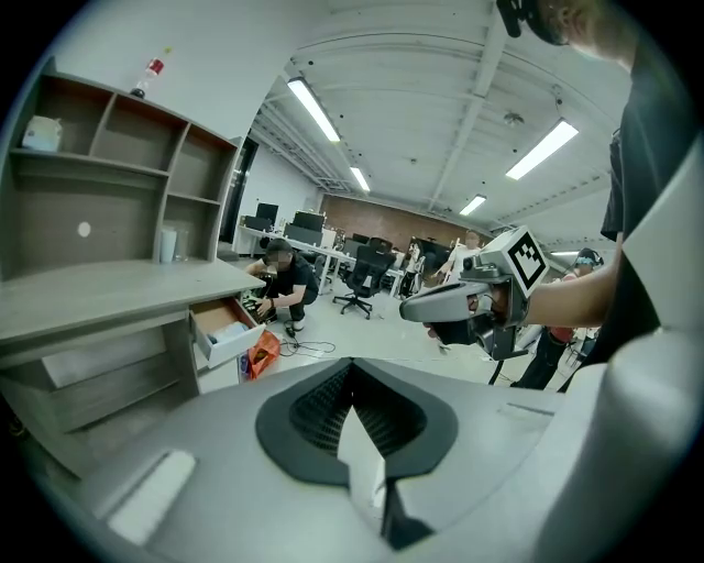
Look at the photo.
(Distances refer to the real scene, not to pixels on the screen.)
Straight-line distance, the point at (432, 211) to the point at (206, 326)?
5.39 metres
what is distance between the point at (491, 216) and the point at (376, 179)
3.33 metres
I need the actual distance from the point at (389, 329) to the point at (457, 218), not the on-screen one.
4.18 metres
I'd like the distance from the camera to the point at (389, 329).
2.24 metres
How far from the camera would you say the point at (231, 375) is?
0.62 metres
